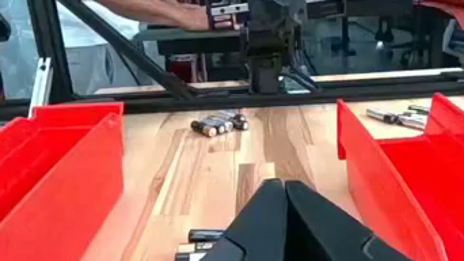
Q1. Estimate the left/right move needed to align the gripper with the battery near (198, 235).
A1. 2.2 in left.

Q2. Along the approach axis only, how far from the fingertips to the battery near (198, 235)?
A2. 9.4 in.

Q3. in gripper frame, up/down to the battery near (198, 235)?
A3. 7.0 in down.

